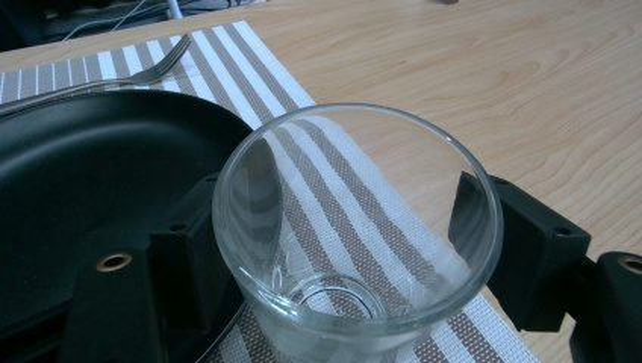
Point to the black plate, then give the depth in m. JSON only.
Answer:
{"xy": [84, 174], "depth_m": 0.209}

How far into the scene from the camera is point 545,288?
0.232 ft

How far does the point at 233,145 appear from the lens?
212 millimetres

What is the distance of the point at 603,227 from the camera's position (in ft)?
0.654

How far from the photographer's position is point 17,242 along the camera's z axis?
18.0 cm

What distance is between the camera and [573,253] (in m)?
0.067

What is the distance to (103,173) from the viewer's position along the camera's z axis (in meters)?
0.210

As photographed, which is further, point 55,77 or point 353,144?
point 55,77

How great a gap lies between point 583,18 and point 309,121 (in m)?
0.459

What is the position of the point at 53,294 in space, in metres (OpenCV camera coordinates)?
(-0.134, 0.056, 0.163)

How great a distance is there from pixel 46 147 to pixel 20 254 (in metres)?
0.077

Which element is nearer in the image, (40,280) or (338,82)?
(40,280)

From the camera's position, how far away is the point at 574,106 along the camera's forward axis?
0.276 metres

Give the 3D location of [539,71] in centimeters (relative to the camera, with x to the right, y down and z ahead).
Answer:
(20.8, -10.5, 31.0)

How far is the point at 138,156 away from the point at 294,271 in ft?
0.470

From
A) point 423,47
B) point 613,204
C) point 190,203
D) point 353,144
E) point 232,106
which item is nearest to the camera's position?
point 190,203

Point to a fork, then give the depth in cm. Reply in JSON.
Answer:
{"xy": [146, 74], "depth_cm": 29.3}

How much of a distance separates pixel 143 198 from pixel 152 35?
23.2cm

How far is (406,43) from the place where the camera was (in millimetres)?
341

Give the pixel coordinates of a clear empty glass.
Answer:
(356,227)
